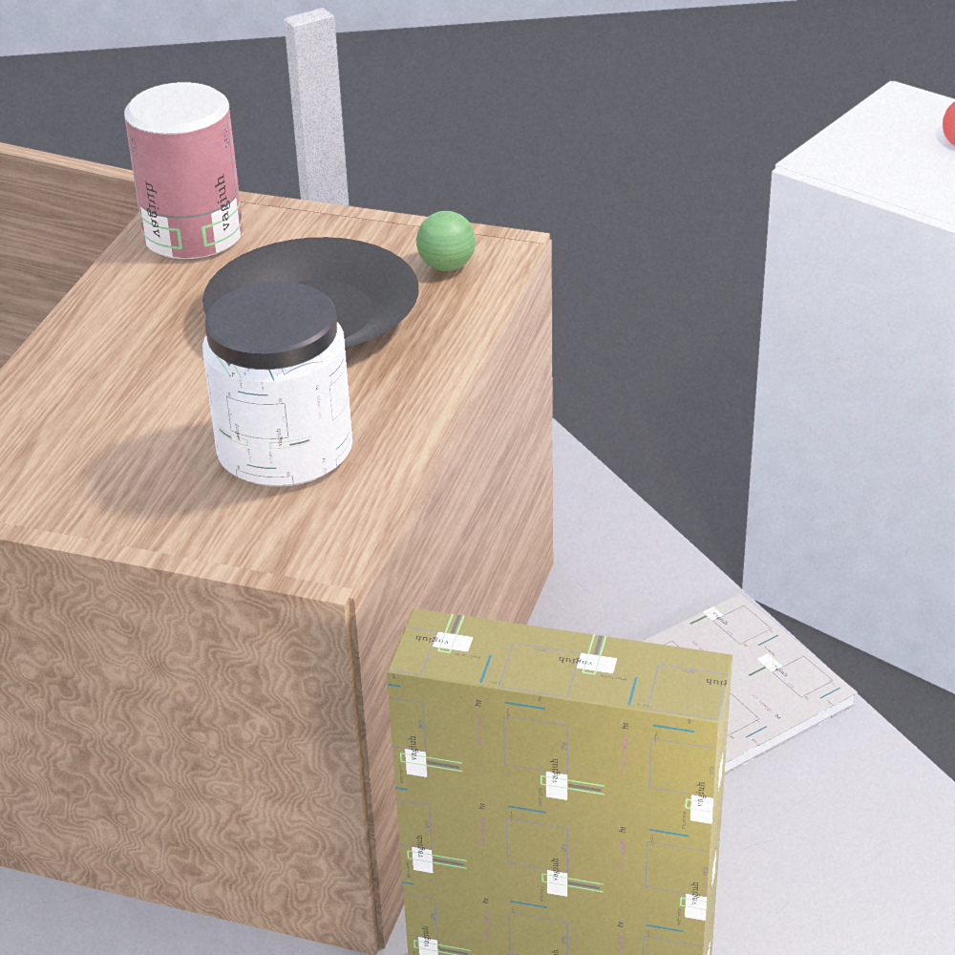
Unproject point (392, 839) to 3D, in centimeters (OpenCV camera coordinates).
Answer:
(-5.6, 24.0, 130.3)

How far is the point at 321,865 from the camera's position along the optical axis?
1283 millimetres

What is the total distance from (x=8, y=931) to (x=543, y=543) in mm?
517

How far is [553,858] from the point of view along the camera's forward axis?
45.90 inches

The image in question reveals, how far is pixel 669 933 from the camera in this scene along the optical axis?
3.875 feet

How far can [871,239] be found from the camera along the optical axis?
2.365 metres

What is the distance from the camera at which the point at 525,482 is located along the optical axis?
149.9 cm

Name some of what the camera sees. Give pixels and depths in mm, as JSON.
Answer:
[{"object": "can", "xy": [184, 170], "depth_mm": 1392}, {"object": "jar", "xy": [277, 383], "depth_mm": 1169}]

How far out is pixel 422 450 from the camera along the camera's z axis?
4.099 ft

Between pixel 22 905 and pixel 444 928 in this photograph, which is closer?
pixel 444 928

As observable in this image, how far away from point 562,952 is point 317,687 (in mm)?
226

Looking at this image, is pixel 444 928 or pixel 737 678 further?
pixel 737 678

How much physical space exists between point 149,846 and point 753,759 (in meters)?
0.446

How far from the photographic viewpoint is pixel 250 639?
1.174 meters

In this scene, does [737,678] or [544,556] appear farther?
[544,556]

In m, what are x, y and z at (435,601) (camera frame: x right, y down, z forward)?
(-0.028, 0.082, 1.306)

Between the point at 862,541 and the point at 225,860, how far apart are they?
1487mm

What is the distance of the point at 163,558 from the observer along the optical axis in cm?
117.1
